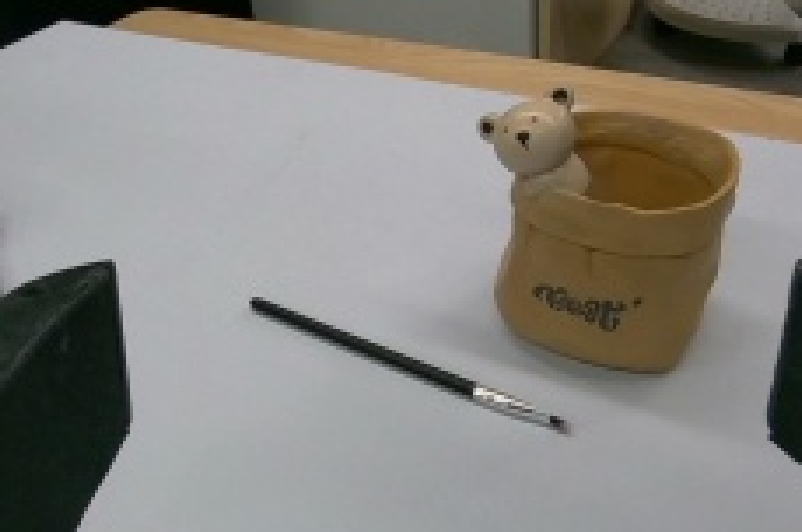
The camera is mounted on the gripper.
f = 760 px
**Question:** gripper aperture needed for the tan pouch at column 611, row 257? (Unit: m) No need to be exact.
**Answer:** 0.07 m

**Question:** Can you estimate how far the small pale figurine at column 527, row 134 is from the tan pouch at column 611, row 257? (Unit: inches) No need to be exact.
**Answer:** 2 in

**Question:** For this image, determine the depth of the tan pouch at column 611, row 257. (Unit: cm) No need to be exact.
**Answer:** 26 cm

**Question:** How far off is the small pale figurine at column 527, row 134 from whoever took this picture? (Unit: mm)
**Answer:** 250 mm

